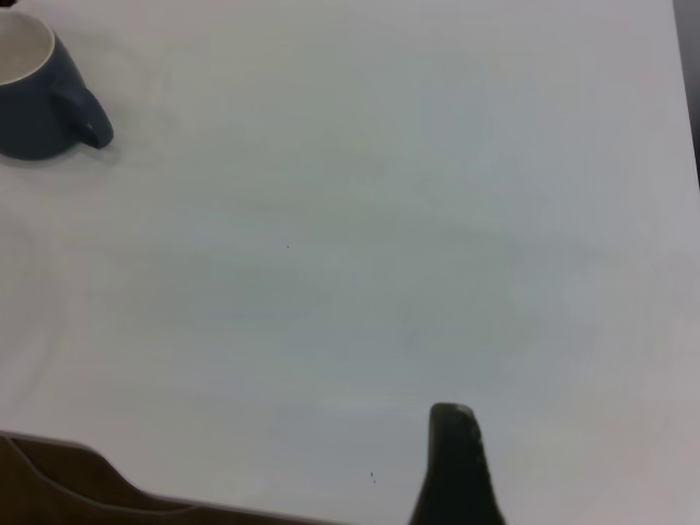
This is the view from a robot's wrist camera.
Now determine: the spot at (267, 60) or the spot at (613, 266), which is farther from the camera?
the spot at (267, 60)
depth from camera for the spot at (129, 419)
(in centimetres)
approx. 46.1cm
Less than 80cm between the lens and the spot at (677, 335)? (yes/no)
yes
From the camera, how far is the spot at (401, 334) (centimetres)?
approx. 50.2cm
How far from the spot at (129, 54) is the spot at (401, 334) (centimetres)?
approx. 36.7cm
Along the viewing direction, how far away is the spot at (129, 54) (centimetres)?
approx. 62.2cm
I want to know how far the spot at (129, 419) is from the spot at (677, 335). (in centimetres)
approx. 40.9cm
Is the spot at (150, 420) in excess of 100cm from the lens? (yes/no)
no
